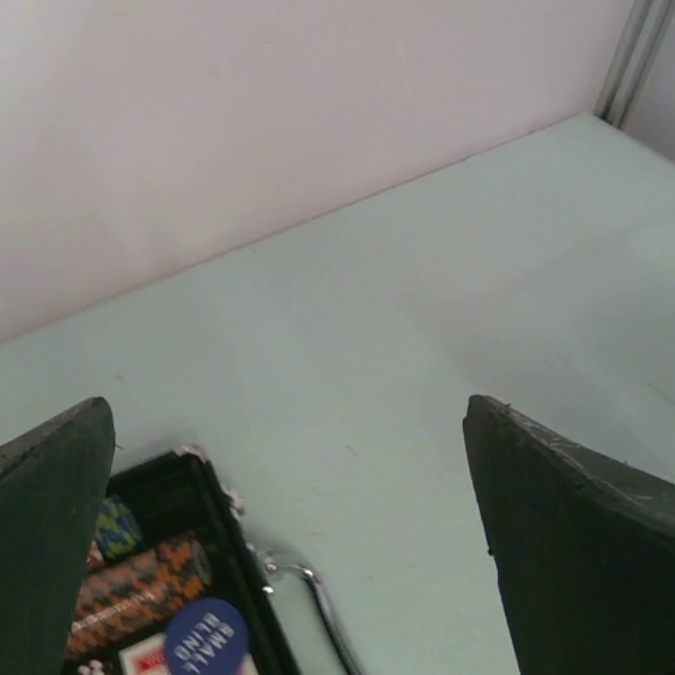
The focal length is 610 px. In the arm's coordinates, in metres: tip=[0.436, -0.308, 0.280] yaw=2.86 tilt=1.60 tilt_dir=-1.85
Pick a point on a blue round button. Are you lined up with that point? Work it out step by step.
Blue round button: pixel (204, 636)
Spot straight below the gripper: (320, 671)
Error right in the image ≈ -0.063 m
Error up in the image ≈ 0.011 m
Image right, in the arm's axes = (cos(yaw), sin(yaw)) = (cos(2.86), sin(2.86)) = (-0.961, 0.278)
Image up, in the arm's axes = (-sin(yaw), cos(yaw)) = (-0.278, -0.961)
Move = error right * image right + error up * image up = -0.063 * (-0.961, 0.278) + 0.011 * (-0.278, -0.961) = (0.057, -0.028) m
New position = tip + move = (0.436, -0.308) + (0.057, -0.028) = (0.493, -0.336) m
Distance to move = sqrt(0.057^2 + (-0.028)^2) = 0.064 m
Lined up (within 0.02 m)? 0.064 >= 0.02, so no
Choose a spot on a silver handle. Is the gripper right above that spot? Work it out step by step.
Silver handle: pixel (322, 603)
Spot straight below the gripper: (320, 671)
Error right in the image ≈ 0.002 m
Error up in the image ≈ 0.035 m
Image right, in the arm's axes = (cos(yaw), sin(yaw)) = (cos(2.86), sin(2.86)) = (-0.961, 0.278)
Image up, in the arm's axes = (-sin(yaw), cos(yaw)) = (-0.278, -0.961)
Move = error right * image right + error up * image up = 0.002 * (-0.961, 0.278) + 0.035 * (-0.278, -0.961) = (-0.012, -0.033) m
New position = tip + move = (0.436, -0.308) + (-0.012, -0.033) = (0.424, -0.341) m
Distance to move = sqrt((-0.012)^2 + (-0.033)^2) = 0.035 m
Lined up (within 0.02 m)? 0.035 >= 0.02, so no
